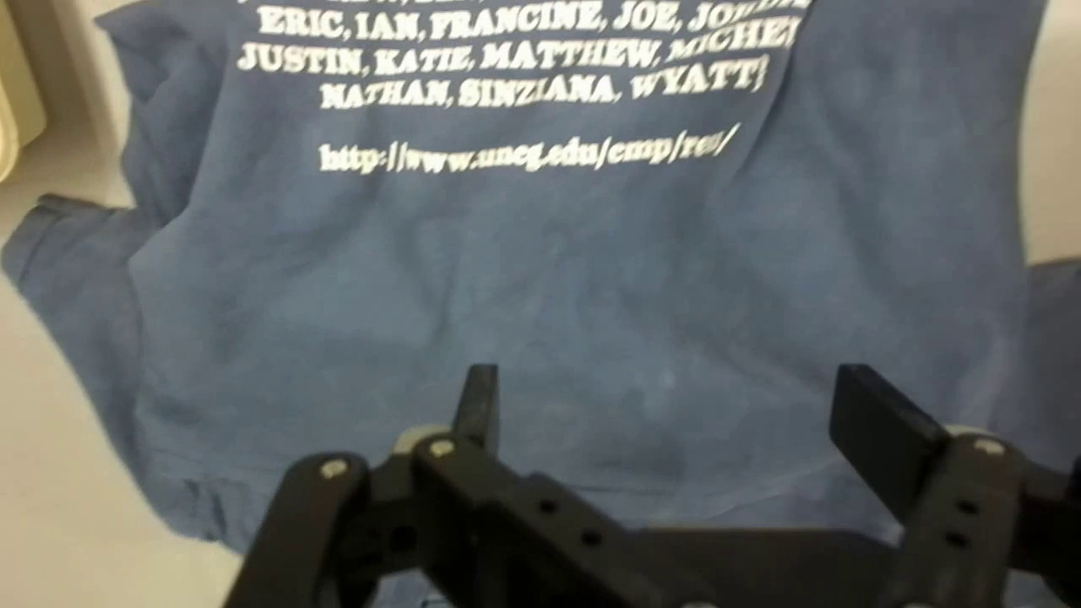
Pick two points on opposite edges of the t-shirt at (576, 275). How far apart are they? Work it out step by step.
Physical span ≈ 53.2 cm
Edges: (9, 275), (1025, 275)
Span in pixels = 1025 - 9 = 1016 px
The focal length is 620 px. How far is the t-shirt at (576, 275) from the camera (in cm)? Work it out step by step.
Distance = focal length × physical span / span in pixels = 620 × 53.2 / 1016 = 32.5 cm
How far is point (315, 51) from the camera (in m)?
0.30
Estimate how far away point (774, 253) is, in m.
0.30
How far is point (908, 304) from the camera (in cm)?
29.3
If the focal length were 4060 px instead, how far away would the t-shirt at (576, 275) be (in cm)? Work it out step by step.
Distance = focal length × physical span / span in pixels = 4060 × 53.2 / 1016 = 212.6 cm
